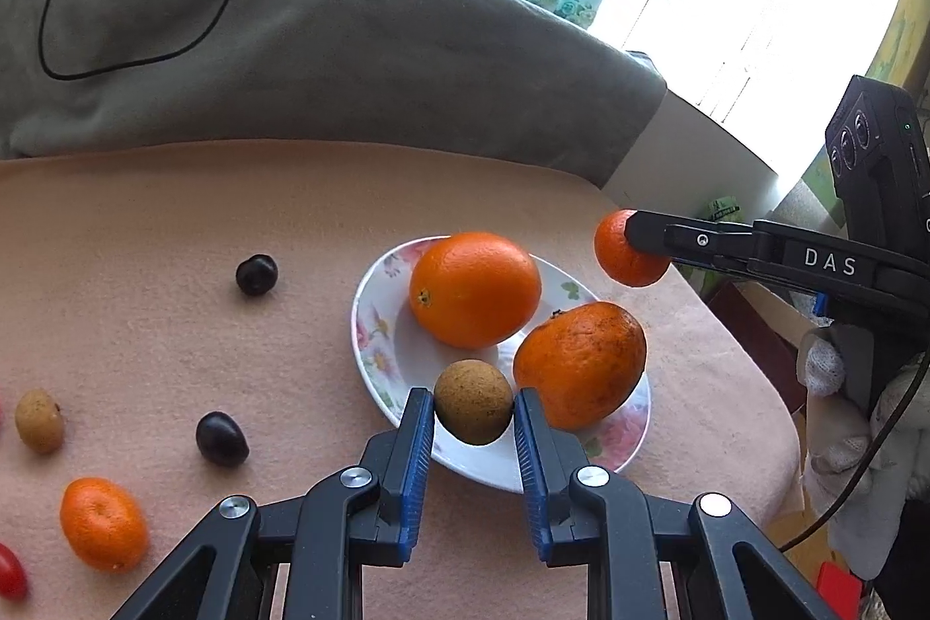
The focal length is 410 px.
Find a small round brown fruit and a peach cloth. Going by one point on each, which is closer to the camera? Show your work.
Small round brown fruit: pixel (472, 391), depth ≈ 11.7 cm
Peach cloth: pixel (138, 325), depth ≈ 16.2 cm
Comparison: 11.7 < 16.2
Answer: small round brown fruit
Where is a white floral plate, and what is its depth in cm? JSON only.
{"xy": [399, 358], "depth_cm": 20.2}
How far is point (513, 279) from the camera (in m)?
0.214
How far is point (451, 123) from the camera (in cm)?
37.8
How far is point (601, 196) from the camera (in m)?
0.516
